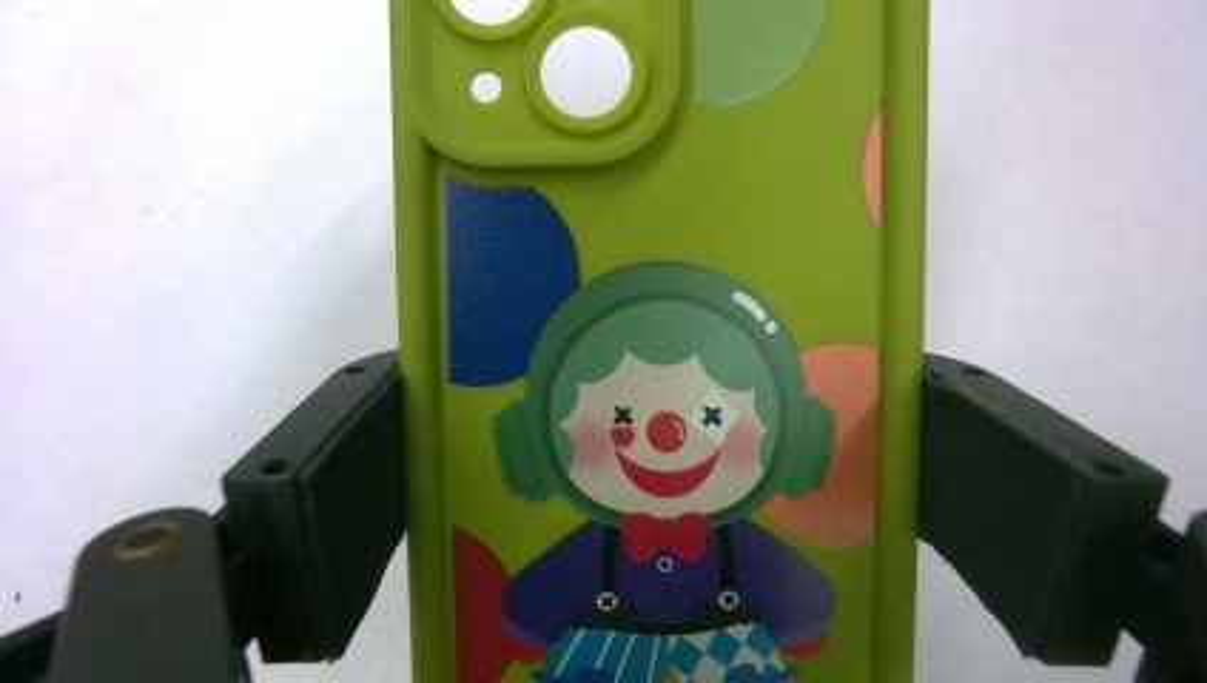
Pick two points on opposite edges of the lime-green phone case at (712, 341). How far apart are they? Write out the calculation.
Real span ≈ 6.7 cm
Edge pixels: (402, 341), (918, 341)
Span in the image = 918 - 402 = 516 px
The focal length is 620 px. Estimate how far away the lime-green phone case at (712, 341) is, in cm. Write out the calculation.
Distance = focal length × real span / span in the image = 620 × 6.7 / 516 = 8.1 cm
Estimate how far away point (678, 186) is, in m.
0.079
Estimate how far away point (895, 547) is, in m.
0.085
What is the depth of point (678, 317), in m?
0.080
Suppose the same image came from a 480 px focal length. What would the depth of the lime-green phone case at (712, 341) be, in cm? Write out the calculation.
Distance = focal length × real span / span in the image = 480 × 6.7 / 516 = 6.2 cm
